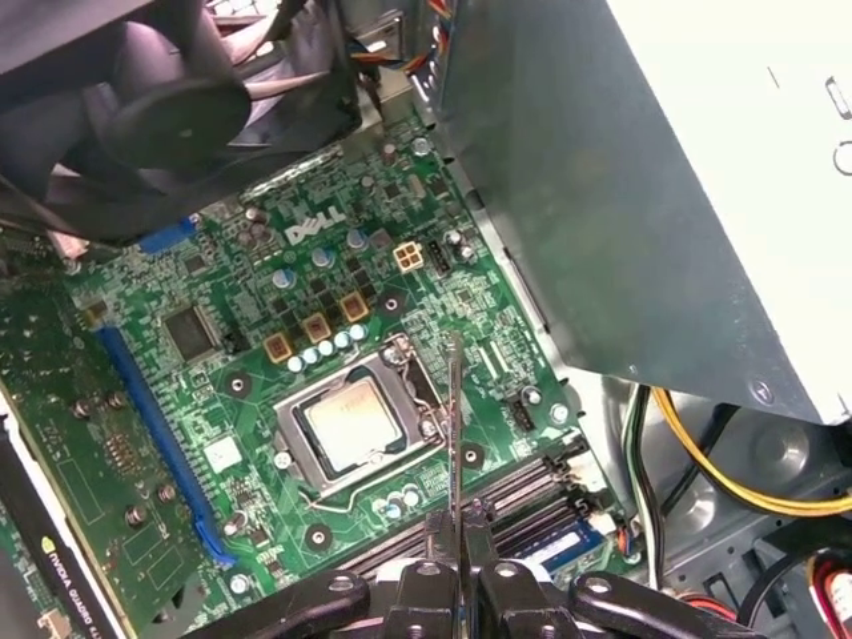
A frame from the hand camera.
Q: Keeping the square chip socket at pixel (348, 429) visible while masking the fan, from which side of the image should a card slide in: right or left?
[A] left [B] right
A: A
Q: Reading the picture downward from its upper edge, which comes last, the square chip socket or the fan?
[A] the square chip socket [B] the fan
A: A
Q: From the camera's view, which side of the fan should I push, left or right, to slide it away from the square chip socket?
[A] left [B] right
A: B
Q: Suppose one were moved onto the camera's line of sight to the other, both keeping their distances. Which of the fan or the square chip socket would do the blocking?
[A] the fan [B] the square chip socket
A: A
Q: Suppose the fan and the square chip socket were shifted, keeping their distances from the camera, so it looked straight through both. Which would be in front, the square chip socket or the fan?
[A] the fan [B] the square chip socket
A: A
